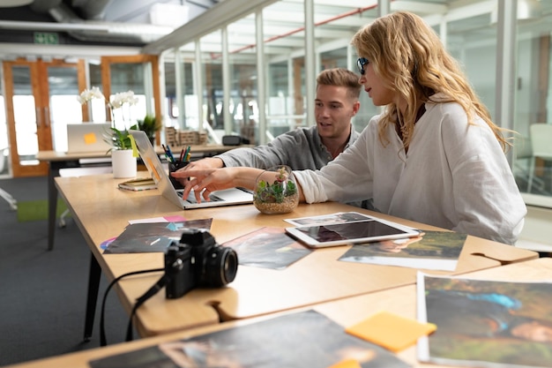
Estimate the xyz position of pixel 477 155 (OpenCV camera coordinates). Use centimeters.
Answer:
(54, -8, 134)

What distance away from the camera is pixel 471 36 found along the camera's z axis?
3.56 metres

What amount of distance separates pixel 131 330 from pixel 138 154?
1857mm

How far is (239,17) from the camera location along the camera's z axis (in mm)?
6598

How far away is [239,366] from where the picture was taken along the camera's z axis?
0.58 m

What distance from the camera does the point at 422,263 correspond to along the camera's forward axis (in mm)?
973

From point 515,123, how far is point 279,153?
1644 millimetres

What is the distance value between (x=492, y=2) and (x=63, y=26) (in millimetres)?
7326

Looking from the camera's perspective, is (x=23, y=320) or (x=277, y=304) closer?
(x=277, y=304)

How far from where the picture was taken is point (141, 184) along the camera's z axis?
2252 millimetres

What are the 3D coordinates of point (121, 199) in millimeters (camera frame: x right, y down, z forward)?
(-590, 57, 1906)

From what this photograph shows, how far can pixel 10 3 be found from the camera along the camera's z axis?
650 cm

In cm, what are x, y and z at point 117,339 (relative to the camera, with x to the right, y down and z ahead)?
(-76, 75, 240)

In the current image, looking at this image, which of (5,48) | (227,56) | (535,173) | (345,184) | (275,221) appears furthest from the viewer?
(5,48)

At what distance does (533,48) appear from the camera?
3.11 metres

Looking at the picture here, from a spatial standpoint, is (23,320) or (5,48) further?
(5,48)

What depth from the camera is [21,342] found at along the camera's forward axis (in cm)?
240

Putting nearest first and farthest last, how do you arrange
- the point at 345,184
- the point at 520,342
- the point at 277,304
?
the point at 520,342
the point at 277,304
the point at 345,184

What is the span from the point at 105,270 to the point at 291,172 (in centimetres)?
70

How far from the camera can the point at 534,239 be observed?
3.02 m

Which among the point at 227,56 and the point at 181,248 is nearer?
the point at 181,248

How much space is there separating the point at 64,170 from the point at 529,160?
3.31 metres

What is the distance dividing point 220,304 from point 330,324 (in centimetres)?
18
